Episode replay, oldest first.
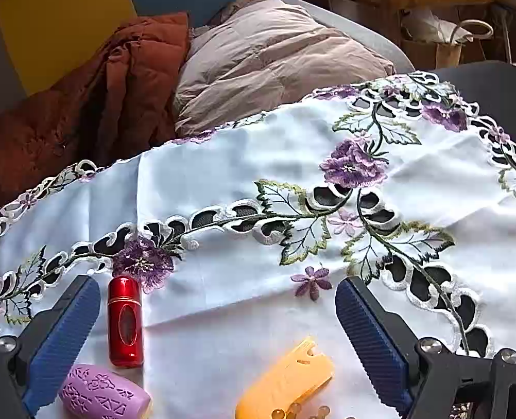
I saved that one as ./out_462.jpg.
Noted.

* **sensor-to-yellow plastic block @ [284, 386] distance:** 6.3 inches
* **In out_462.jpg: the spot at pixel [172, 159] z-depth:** 13.5 inches
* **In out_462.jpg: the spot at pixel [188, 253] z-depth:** 10.2 inches
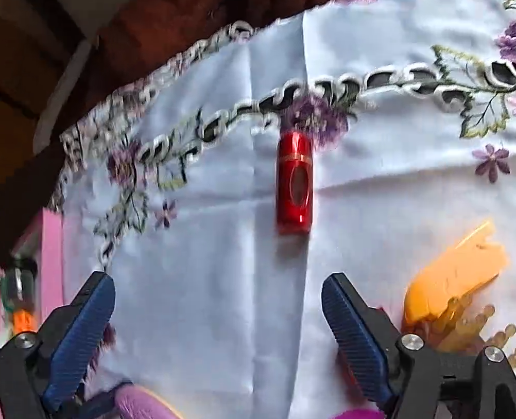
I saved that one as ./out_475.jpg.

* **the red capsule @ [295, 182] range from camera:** 8.3 inches
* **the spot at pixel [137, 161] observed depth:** 13.2 inches
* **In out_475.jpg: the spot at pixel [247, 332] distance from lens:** 8.0 inches
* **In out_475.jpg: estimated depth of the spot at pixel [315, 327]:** 7.3 inches
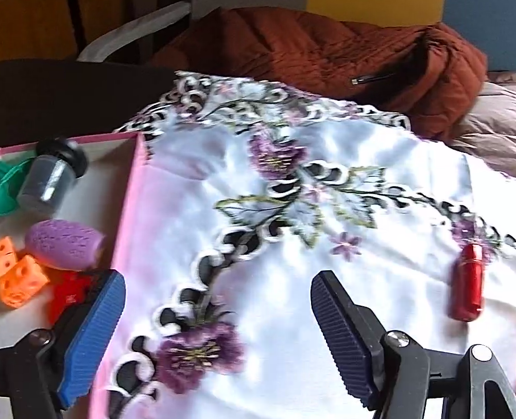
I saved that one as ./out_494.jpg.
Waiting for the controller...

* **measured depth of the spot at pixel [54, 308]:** 7.1 inches
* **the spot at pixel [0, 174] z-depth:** 9.2 inches
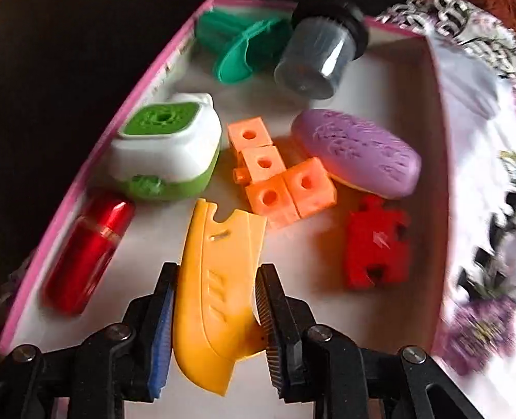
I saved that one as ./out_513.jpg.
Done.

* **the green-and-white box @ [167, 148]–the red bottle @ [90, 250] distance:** 2.6 inches
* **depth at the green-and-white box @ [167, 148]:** 5.1 inches
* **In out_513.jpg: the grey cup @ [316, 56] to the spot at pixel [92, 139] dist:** 6.5 inches
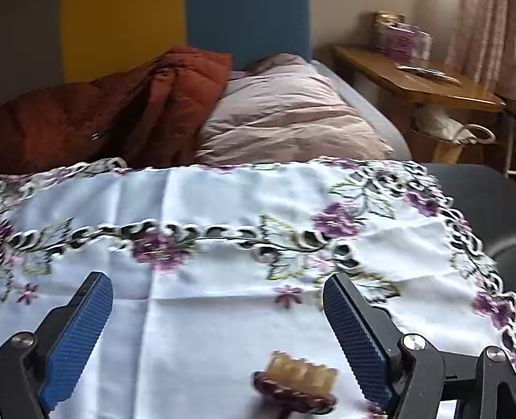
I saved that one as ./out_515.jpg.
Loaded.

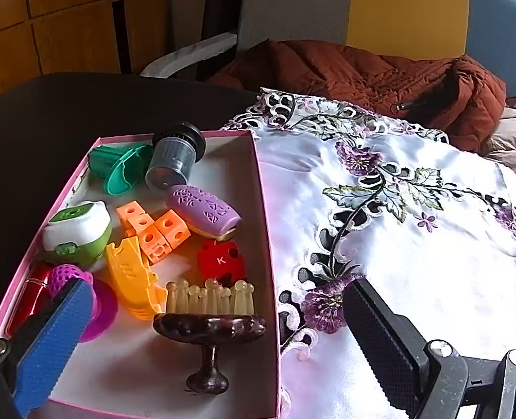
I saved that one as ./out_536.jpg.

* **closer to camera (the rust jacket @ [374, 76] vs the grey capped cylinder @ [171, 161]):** The grey capped cylinder
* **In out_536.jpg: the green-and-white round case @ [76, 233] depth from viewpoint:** 7.9 inches
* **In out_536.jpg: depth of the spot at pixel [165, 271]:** 9.4 inches
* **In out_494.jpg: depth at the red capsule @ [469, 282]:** 8.8 inches
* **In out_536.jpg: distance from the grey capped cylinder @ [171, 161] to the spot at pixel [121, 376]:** 7.6 inches
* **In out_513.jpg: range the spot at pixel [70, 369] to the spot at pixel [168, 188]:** 3.6 inches
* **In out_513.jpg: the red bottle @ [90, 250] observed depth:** 5.5 inches
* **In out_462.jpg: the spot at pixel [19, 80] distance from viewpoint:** 25.0 inches
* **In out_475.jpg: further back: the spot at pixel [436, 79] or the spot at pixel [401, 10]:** The spot at pixel [401, 10]
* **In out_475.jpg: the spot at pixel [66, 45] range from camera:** 37.2 inches
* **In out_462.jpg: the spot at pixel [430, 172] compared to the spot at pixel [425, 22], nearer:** The spot at pixel [430, 172]
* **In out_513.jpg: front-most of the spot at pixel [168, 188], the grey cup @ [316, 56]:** The spot at pixel [168, 188]
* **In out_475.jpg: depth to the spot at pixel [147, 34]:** 22.3 inches
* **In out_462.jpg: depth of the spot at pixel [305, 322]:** 8.2 inches
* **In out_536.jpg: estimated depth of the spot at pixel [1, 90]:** 26.6 inches
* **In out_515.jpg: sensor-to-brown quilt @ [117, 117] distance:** 23.7 inches
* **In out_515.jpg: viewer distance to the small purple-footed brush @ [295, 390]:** 7.1 inches
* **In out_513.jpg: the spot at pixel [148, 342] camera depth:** 2.9 inches
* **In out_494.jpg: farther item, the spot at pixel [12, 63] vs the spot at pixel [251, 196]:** The spot at pixel [12, 63]
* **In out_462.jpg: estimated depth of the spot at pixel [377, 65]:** 17.4 inches
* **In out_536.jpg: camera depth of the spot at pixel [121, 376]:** 6.7 inches
